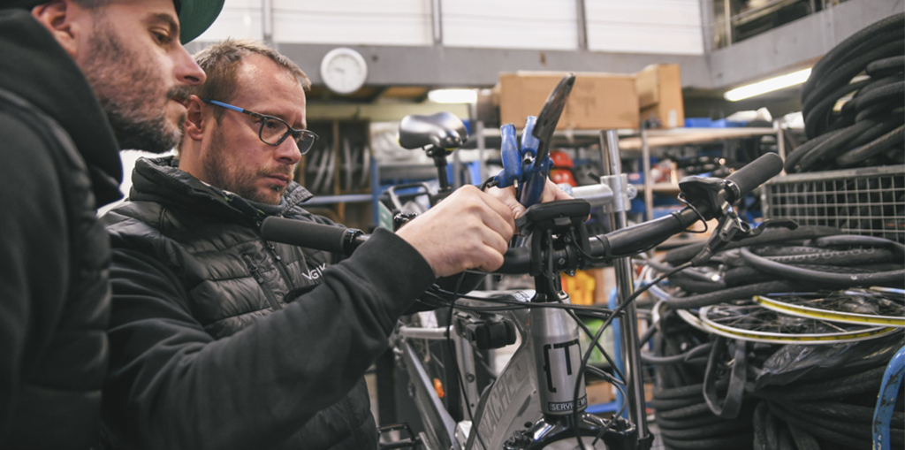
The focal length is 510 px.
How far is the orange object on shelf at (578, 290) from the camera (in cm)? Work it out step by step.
Edges: (561, 283), (596, 283)
Real size ≈ 25.4 cm
Size in the image = 596 − 561 = 35 px
Depth = focal length × real size / size in the image = 510 × 25.4 / 35 = 370.1 cm
